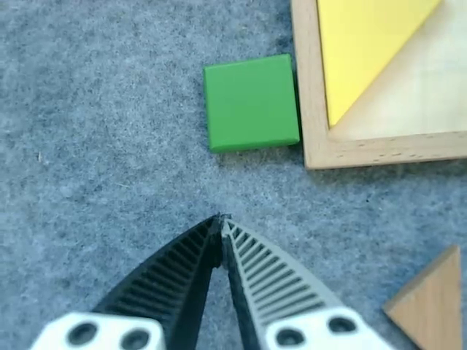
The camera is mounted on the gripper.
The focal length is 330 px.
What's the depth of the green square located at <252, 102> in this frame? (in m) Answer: 0.123 m
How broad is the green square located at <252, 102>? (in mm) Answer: 34 mm
